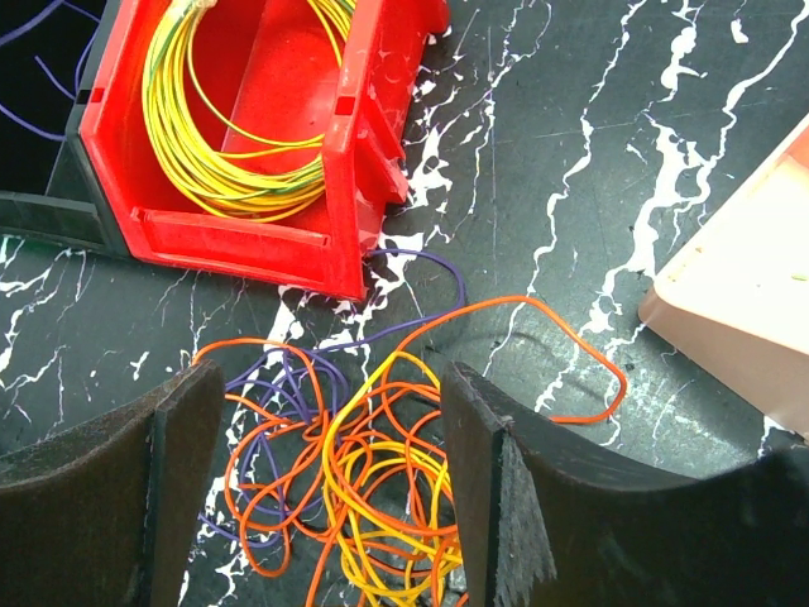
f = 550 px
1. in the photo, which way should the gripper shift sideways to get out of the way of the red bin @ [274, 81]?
right
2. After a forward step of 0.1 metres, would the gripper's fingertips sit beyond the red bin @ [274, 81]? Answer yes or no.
No.
